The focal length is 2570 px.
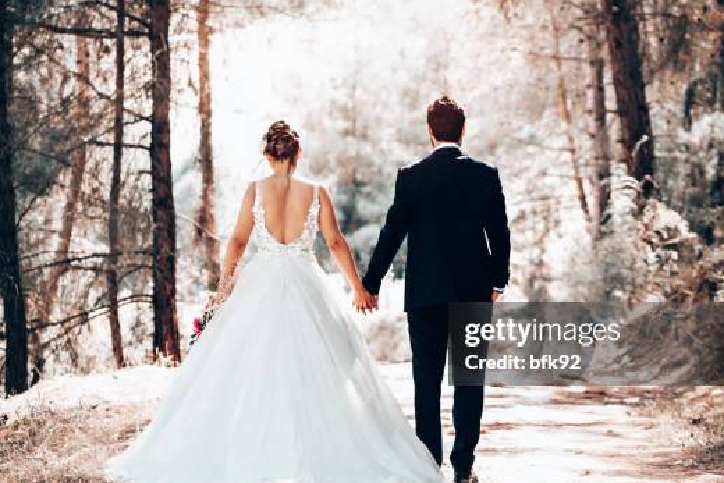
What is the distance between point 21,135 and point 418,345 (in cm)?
1823

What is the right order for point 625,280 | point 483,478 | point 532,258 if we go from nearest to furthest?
point 483,478 < point 625,280 < point 532,258

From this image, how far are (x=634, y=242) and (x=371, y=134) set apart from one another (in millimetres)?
41128

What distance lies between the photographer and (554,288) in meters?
48.1

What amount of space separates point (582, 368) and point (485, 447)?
11.0 meters

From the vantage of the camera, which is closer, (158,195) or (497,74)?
(158,195)

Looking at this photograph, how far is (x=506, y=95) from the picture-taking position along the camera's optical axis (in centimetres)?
6120

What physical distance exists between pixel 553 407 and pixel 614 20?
387 inches

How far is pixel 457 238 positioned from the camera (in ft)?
49.4

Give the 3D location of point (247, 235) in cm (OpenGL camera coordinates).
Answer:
(-72, 3, -1608)

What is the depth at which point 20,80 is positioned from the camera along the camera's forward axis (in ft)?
117

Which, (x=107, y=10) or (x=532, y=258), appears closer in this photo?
(x=107, y=10)

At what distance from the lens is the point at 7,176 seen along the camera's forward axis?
29.6m

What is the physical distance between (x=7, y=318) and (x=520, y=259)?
27.1 m

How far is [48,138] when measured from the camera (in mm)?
33053

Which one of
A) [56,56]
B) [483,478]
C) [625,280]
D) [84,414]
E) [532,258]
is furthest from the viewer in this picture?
[532,258]

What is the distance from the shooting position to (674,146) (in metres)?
38.3

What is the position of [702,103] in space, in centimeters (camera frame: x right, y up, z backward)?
(483, 196, -3641)

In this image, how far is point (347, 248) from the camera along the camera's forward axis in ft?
51.8

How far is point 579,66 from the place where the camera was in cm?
4708

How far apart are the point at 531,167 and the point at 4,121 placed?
34.7 m

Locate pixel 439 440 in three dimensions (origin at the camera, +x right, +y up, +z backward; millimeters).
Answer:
(462, -1191, -15340)
